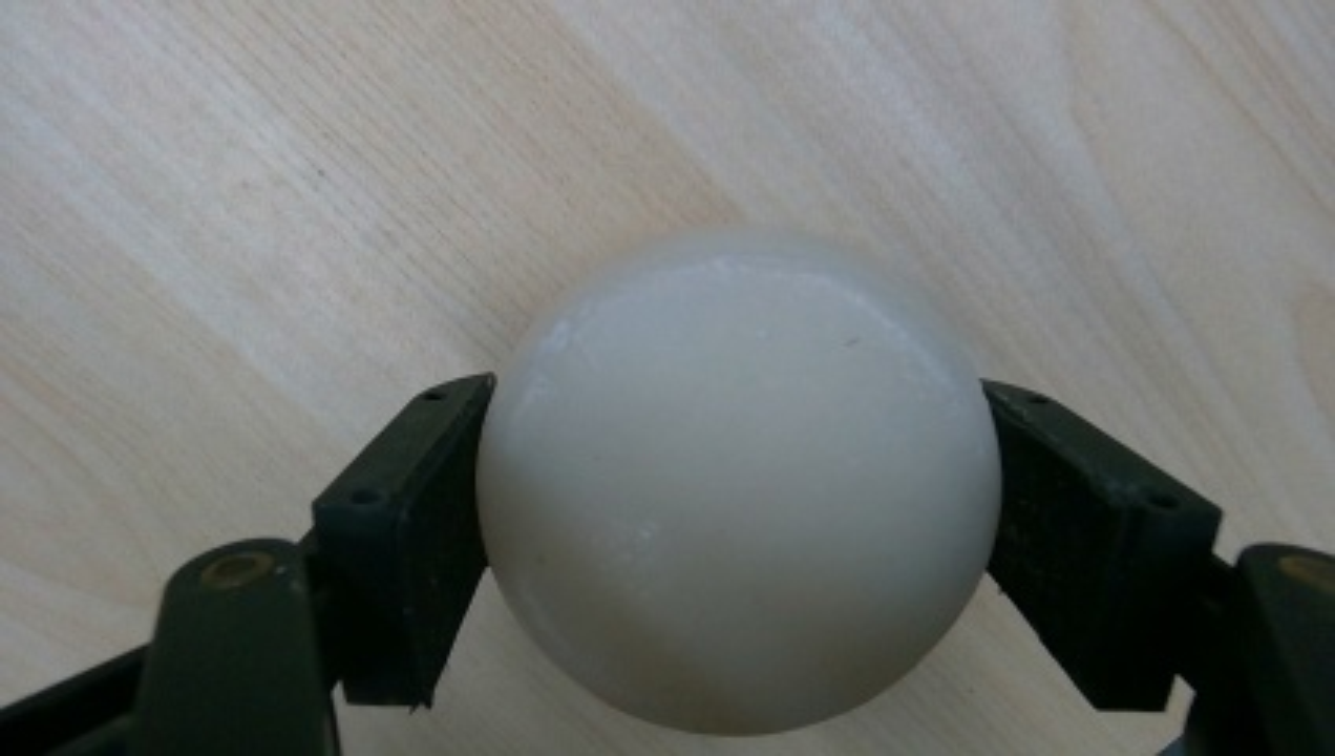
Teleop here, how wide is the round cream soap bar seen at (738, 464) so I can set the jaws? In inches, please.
about 2.4 in
